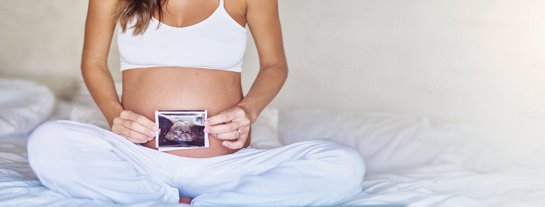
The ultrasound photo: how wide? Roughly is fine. 0.10 m
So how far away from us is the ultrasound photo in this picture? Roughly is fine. 0.91 m
